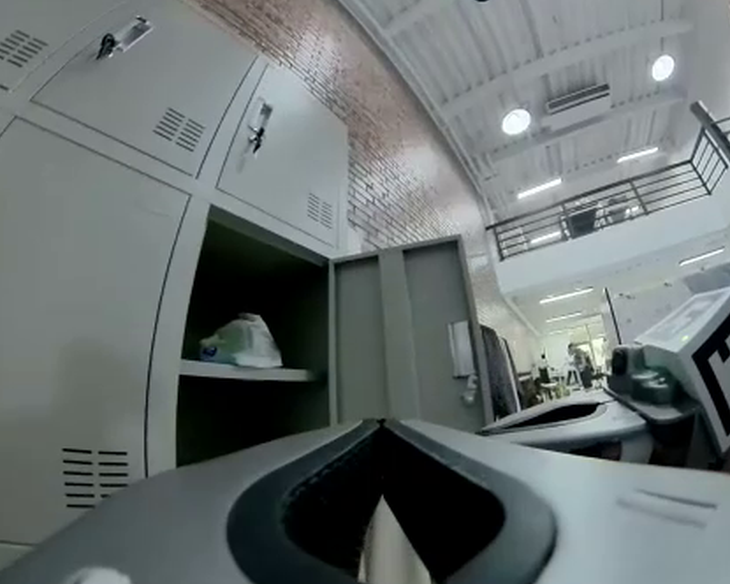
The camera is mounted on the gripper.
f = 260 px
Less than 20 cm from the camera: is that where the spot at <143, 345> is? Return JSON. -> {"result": false}
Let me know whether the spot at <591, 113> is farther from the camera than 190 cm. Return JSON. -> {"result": true}
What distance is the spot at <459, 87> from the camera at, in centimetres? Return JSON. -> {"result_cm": 353.7}
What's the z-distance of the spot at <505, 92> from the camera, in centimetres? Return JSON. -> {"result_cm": 348.2}
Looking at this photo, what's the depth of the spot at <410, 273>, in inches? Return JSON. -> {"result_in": 18.6}
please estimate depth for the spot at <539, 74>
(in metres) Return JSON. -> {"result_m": 3.090}
